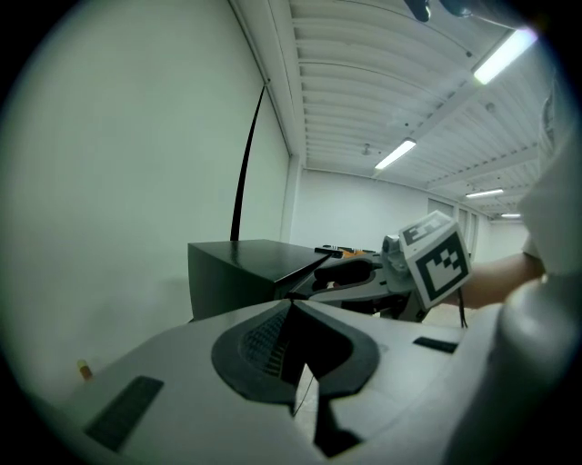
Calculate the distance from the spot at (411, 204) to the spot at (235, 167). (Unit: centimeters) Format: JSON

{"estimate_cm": 496.0}

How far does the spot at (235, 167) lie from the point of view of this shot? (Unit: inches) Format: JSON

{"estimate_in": 38.1}

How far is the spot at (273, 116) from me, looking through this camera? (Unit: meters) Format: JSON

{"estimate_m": 1.458}

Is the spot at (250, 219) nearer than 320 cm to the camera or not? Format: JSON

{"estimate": true}

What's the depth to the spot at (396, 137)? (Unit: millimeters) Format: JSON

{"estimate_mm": 1859}

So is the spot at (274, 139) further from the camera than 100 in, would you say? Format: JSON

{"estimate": false}

